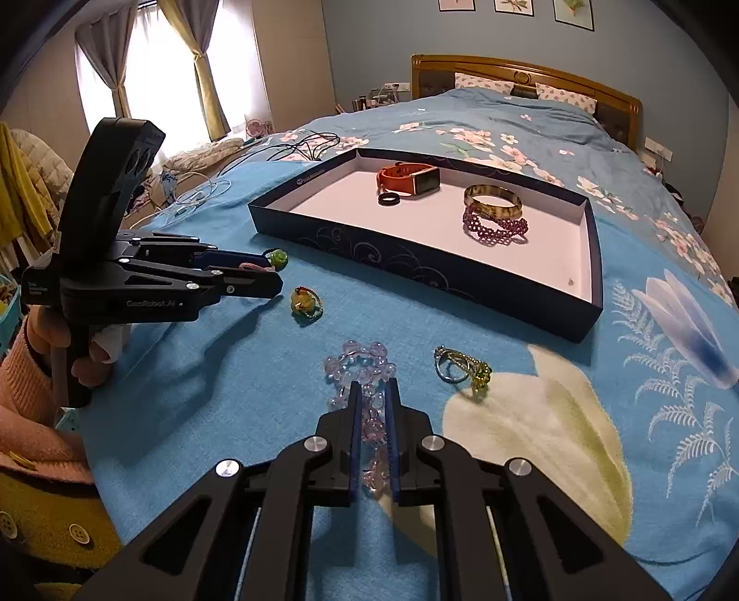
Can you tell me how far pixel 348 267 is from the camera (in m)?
0.207

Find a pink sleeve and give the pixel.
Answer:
(28,361)

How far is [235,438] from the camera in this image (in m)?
0.126

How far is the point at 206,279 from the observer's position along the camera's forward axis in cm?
14.2

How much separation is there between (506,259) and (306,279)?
0.153 m

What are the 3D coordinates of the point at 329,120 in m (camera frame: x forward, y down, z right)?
(1.090, -0.943, -0.199)

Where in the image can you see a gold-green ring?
(462, 365)

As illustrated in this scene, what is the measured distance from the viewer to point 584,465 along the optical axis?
9.4 cm

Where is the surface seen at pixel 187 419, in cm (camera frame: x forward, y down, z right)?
(13.4, 5.8, -10.7)

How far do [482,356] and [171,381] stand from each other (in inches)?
7.68

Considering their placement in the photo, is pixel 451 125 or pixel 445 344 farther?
pixel 451 125

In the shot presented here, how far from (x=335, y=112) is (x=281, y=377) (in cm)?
315.2

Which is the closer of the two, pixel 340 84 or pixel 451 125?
pixel 451 125

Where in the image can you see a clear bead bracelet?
[360,365]

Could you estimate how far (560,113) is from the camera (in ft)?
3.495

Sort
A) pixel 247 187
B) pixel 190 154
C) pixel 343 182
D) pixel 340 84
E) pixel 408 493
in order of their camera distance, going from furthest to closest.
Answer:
pixel 340 84, pixel 190 154, pixel 247 187, pixel 343 182, pixel 408 493

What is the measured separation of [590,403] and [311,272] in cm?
20.4

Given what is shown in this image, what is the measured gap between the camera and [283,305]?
188 millimetres

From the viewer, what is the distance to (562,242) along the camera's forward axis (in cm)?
21.1

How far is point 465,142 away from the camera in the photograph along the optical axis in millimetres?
538
